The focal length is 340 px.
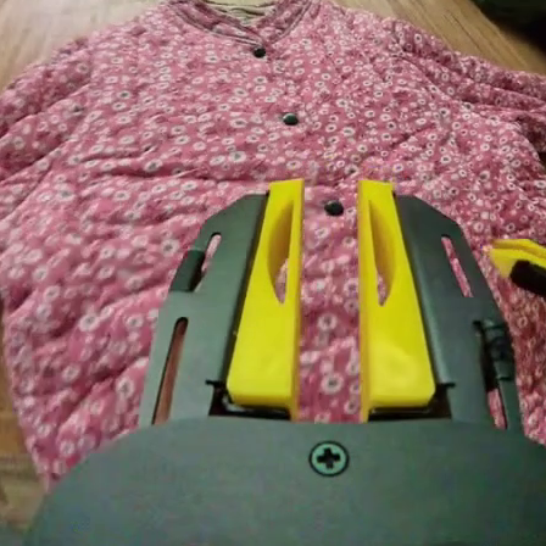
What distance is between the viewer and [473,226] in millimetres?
311

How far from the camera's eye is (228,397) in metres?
0.074

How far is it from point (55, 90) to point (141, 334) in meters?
0.270

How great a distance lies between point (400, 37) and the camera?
15.38 inches

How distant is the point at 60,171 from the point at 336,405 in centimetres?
30.4

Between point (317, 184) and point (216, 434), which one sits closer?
point (216, 434)

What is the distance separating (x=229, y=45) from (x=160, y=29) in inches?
3.51

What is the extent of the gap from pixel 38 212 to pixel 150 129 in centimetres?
12.7

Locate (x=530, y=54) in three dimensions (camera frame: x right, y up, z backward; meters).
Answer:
(0.567, 0.461, -0.514)

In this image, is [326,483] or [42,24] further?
[42,24]

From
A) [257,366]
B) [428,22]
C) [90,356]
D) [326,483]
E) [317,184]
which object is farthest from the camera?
[428,22]

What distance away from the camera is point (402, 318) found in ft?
0.257

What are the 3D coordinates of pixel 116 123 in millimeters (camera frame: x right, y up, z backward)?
(-155, 134, -295)

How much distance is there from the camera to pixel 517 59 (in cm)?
49.3

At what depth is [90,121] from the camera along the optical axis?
29.3 centimetres

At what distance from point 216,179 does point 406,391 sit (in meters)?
0.262

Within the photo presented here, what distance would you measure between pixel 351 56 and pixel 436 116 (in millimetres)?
134

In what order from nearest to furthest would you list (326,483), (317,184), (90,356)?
(326,483), (90,356), (317,184)

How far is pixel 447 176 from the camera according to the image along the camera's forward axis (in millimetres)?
327

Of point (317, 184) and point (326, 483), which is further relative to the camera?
point (317, 184)

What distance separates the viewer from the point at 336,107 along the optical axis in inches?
13.44

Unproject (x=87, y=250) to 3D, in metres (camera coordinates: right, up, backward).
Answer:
(-0.146, 0.012, -0.255)

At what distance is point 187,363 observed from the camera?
0.076 meters
